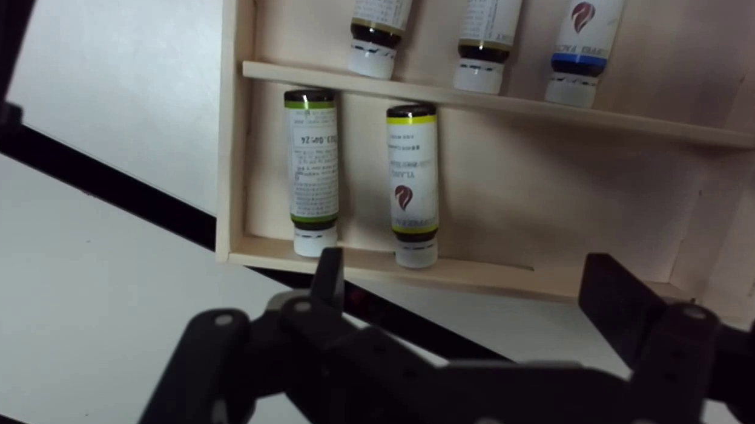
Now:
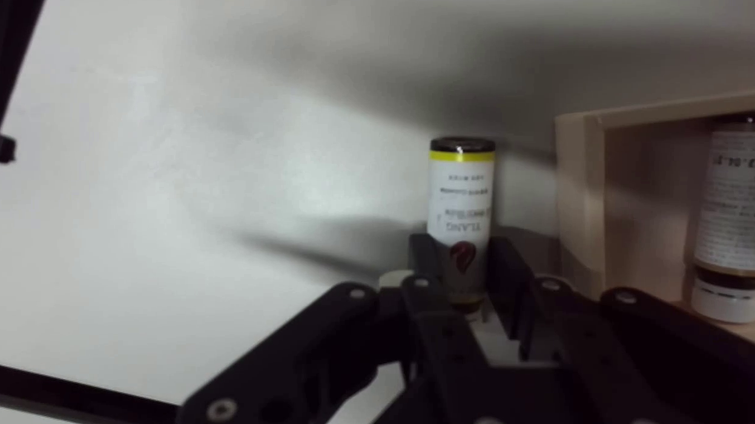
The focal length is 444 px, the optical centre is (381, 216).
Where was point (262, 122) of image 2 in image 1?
out of view
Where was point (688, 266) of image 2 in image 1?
[355, 28]
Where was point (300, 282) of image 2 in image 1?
out of view
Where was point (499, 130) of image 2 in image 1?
out of view
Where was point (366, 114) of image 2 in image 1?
out of view
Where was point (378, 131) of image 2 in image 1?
out of view
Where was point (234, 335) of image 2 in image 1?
out of view
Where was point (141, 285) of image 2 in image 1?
out of view
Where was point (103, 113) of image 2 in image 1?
out of view
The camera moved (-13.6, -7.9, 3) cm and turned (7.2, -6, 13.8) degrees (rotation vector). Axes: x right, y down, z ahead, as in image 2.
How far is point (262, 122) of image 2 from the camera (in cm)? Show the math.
Match in image 1: out of view, so can't triangulate
Depth: about 17.6 cm
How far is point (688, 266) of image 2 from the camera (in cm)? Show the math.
Match in image 1: (355, 28)
Lens distortion: small
With the camera's turn undone = (355, 28) rotated by (-7.2, 6, -13.8) degrees = (366, 97)
Shift in x = 366 - 688 = -322 px
Pixels from centre = 366 - 381 = -15 px
Depth = (focal length * move right - pixels from centre * move ahead) / shift = (444 * (-13.6) - (-15) * 3) / (-322) = (-6038.4 - (-45)) / (-322) = -5993.4 / (-322) = 18.6 cm
